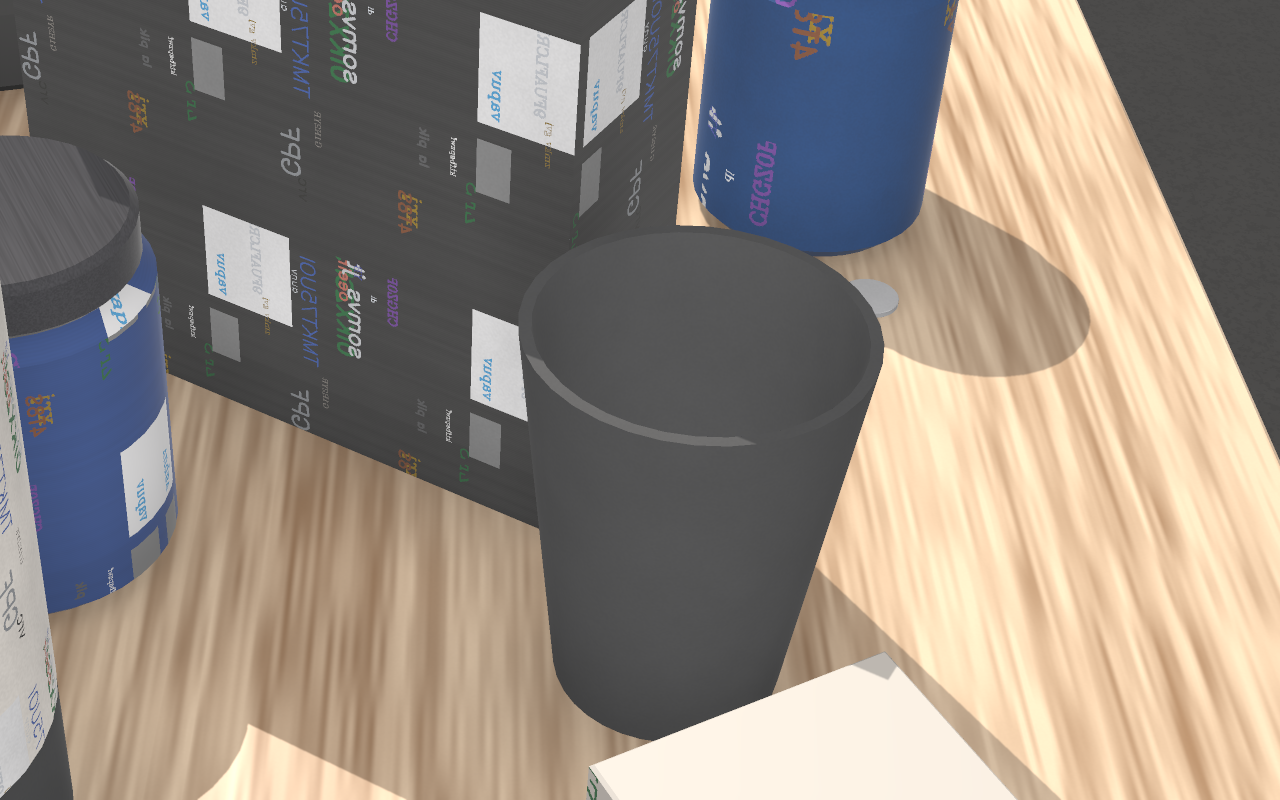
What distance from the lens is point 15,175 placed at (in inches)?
20.30

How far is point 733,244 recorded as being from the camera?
514 mm

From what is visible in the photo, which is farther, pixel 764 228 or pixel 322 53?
pixel 764 228

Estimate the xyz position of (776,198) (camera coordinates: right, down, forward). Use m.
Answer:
(0.043, -0.064, 0.678)

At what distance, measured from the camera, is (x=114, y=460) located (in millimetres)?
523

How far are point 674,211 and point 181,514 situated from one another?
0.512 ft

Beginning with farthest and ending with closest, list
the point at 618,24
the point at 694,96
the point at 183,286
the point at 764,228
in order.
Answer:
the point at 694,96
the point at 764,228
the point at 183,286
the point at 618,24

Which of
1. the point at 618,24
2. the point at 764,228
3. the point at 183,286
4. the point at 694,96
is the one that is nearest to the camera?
the point at 618,24

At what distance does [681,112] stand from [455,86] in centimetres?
7.1

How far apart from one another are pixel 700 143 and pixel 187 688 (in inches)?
10.38

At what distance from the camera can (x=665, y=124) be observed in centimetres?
55.1

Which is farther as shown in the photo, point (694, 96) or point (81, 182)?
point (694, 96)

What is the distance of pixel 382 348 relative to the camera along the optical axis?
575 mm

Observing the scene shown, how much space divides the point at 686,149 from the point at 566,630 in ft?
0.88

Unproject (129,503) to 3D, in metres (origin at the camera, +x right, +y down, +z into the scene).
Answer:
(-0.127, 0.026, 0.535)

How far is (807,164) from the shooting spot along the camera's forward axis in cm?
66.7

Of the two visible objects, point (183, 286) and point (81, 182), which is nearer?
point (81, 182)

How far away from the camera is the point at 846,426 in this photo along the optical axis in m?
0.47

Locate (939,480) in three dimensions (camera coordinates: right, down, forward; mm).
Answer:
(85, 23, 612)

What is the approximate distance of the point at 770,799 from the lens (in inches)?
16.64

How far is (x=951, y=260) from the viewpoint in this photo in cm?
69.9

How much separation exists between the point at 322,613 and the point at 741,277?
14.0 cm

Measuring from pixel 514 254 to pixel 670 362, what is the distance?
47 mm
